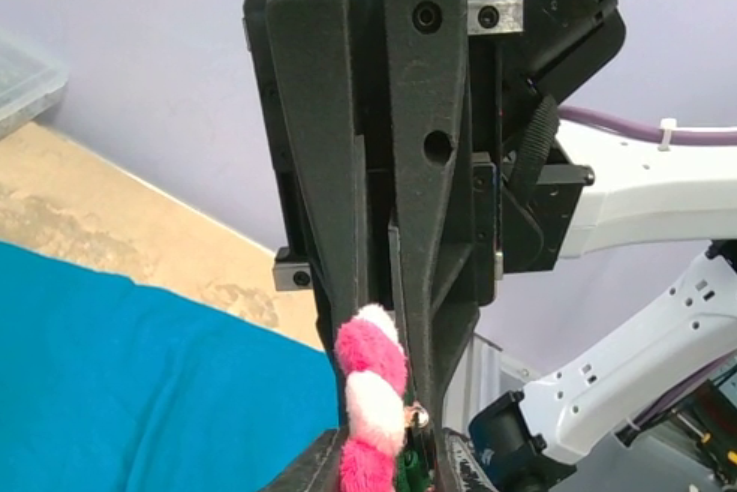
| the garment at (81, 410) distance from lens | 49 cm |
| the garment at (81, 410) lateral offset relative to the gripper | 26 cm to the left |
| lens-to-brooch at (370, 410) distance | 13 cm |
